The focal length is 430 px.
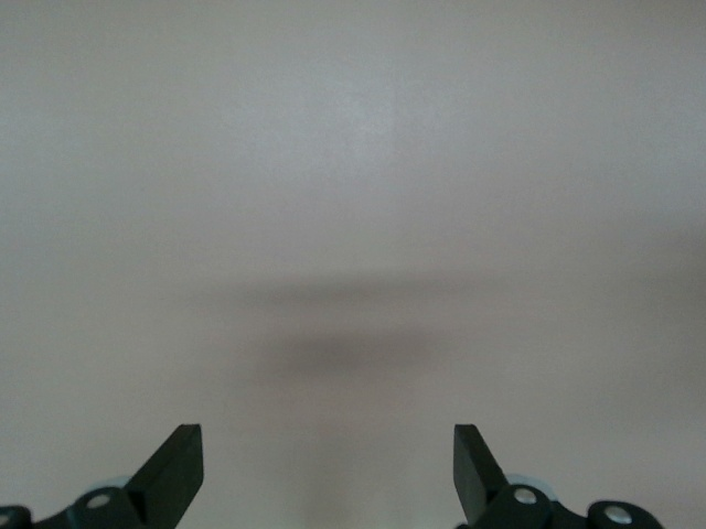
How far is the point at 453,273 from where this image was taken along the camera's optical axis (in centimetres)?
55.6

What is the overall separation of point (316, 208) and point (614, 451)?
1.789 ft

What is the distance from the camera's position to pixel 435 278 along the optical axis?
1.827ft

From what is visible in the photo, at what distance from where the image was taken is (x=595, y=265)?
556 millimetres

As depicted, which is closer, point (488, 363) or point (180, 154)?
point (180, 154)

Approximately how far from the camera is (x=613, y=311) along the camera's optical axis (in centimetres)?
56.8

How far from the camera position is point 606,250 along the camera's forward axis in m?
0.55

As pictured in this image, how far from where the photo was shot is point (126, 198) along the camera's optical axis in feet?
1.75

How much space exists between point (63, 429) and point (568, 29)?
840 millimetres

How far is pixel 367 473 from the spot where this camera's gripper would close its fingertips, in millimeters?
505

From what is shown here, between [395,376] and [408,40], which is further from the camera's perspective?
[395,376]

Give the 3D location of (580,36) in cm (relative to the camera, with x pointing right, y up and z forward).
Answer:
(26.5, 27.5, 50.1)

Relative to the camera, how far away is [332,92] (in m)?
0.51

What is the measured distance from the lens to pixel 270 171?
52.9cm

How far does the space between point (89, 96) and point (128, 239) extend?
176 mm

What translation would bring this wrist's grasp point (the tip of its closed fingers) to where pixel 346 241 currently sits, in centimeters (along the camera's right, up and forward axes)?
(-0.2, 9.7, 38.3)

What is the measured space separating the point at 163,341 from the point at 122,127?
10.88 inches

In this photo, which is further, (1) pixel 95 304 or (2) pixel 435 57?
(1) pixel 95 304

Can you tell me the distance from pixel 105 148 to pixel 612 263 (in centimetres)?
66.1

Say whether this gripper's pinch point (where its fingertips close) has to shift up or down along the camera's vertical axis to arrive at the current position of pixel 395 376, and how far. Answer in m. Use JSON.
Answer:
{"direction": "down", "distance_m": 0.084}

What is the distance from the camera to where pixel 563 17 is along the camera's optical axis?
0.50m

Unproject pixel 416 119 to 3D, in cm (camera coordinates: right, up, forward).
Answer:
(7.3, 18.2, 51.8)

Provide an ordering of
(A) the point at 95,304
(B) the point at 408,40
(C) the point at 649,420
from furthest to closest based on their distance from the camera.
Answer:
(C) the point at 649,420
(A) the point at 95,304
(B) the point at 408,40

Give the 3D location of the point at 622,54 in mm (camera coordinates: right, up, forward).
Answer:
(318, 256, 505)

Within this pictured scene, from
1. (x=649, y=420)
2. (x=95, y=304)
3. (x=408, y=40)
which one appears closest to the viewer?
(x=408, y=40)

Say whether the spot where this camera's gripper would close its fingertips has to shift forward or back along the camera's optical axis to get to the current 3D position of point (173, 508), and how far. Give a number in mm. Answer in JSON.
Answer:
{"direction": "back", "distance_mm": 36}

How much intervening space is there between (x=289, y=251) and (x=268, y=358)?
0.491 ft
